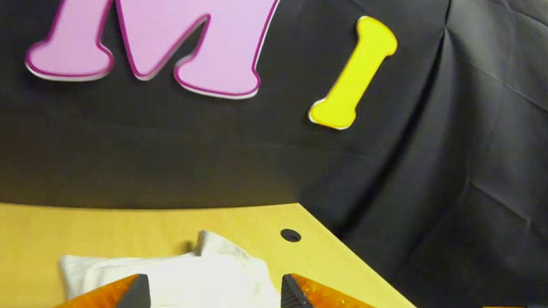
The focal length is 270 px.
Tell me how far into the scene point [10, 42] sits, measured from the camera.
7 inches
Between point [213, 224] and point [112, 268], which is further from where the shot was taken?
point [213, 224]
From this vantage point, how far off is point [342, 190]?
32 inches
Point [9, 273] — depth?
9 inches
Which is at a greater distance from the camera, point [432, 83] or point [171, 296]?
point [432, 83]
